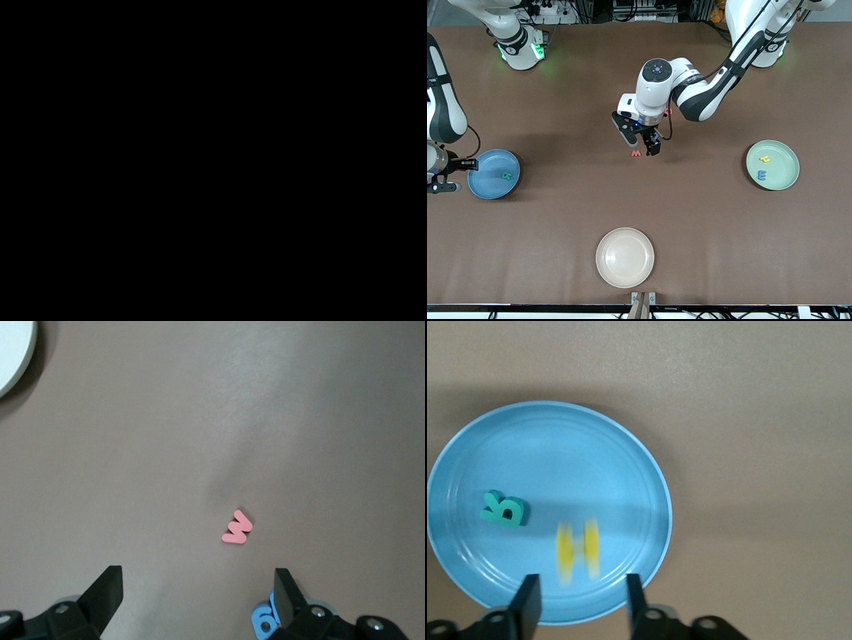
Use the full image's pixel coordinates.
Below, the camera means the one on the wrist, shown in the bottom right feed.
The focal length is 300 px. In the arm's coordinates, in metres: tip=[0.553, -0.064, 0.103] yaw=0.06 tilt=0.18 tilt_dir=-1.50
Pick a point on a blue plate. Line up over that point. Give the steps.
Blue plate: pixel (609, 453)
Spot straight below the gripper: (588, 512)
Error right in the picture ≈ 0.017 m
Error up in the picture ≈ 0.053 m
Picture right, in the arm's axes = (cos(yaw), sin(yaw)) = (cos(0.06), sin(0.06)) = (0.998, 0.060)
Picture up, in the arm's axes = (-sin(yaw), cos(yaw)) = (-0.060, 0.998)
Move = error right · picture right + error up · picture up = 0.017 · (0.998, 0.060) + 0.053 · (-0.060, 0.998) = (0.014, 0.054) m
Goal = tip + move = (0.553, -0.064) + (0.014, 0.054) = (0.567, -0.010) m
Length of the move = √(0.014² + 0.054²) = 0.056 m
Lined up to begin with (within 0.02 m)? 0.056 ≥ 0.02, so no
